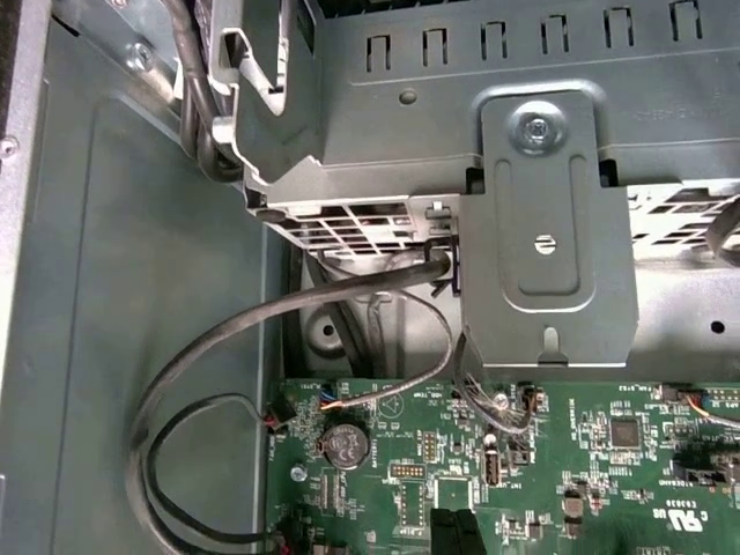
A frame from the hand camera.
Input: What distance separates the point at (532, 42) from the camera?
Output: 13.7 cm
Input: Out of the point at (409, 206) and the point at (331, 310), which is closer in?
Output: the point at (409, 206)
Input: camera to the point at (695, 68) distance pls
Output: 13.1 cm
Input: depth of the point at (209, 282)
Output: 17.5 cm
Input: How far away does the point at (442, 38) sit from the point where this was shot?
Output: 14.1 cm
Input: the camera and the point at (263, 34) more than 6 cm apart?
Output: yes
